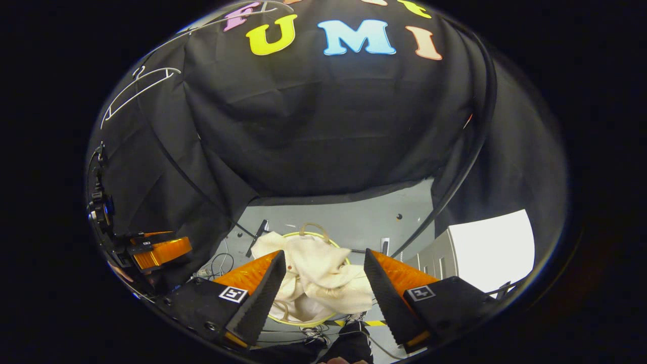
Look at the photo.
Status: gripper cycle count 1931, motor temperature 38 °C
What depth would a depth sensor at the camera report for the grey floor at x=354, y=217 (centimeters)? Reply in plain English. Close to 121.9 centimeters.
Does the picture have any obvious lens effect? Yes, strong fisheye distortion with dark edges.
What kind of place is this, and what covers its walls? It looks like an indoor work area with walls draped in black fabric.
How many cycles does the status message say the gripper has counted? The status message gives a gripper cycle count of 1931 cycles.
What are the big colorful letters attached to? They are on the black fabric at the top of the view.
